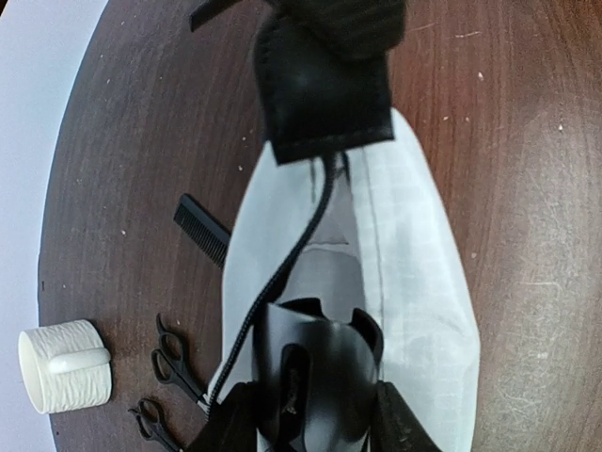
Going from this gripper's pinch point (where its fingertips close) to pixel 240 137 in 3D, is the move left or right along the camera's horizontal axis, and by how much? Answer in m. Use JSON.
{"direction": "left", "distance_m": 0.051}

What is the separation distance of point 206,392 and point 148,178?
0.191 m

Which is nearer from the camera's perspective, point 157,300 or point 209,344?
point 209,344

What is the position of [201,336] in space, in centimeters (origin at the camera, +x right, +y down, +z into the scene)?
(-8.1, 7.6, 22.1)

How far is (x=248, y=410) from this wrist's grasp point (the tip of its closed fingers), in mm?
21

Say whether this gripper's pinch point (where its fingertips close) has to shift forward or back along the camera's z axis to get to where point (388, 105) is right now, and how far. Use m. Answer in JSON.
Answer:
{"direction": "back", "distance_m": 0.023}

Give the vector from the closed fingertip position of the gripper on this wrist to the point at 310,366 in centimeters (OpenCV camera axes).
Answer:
(-0.1, -1.9, -1.6)

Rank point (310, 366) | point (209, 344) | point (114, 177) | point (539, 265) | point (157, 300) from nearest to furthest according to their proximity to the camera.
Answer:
point (310, 366) < point (539, 265) < point (209, 344) < point (157, 300) < point (114, 177)

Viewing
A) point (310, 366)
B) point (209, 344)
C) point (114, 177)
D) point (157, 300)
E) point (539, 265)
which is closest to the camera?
point (310, 366)

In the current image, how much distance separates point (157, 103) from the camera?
268 millimetres

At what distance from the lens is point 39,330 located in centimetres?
23.6

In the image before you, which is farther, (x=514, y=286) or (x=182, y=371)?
(x=182, y=371)

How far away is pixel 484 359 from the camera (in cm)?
14.1

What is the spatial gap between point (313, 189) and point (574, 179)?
0.489 ft

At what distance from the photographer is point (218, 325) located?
0.214 m

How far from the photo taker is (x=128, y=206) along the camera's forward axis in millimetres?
273

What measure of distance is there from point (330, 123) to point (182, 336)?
8.57 inches

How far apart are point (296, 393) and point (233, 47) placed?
260mm

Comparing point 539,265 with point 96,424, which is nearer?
point 539,265

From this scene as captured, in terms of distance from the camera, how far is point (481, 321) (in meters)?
0.144

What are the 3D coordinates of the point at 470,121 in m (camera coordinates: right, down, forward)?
(0.089, -0.063, 0.152)

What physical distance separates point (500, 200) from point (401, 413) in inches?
4.85

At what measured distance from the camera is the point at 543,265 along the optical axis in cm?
13.2

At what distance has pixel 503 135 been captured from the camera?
14.4 cm

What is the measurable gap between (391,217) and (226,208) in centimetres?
16.0

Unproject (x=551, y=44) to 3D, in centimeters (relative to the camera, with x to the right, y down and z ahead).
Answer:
(14.7, -11.6, 12.9)

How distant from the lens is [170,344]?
0.234 m
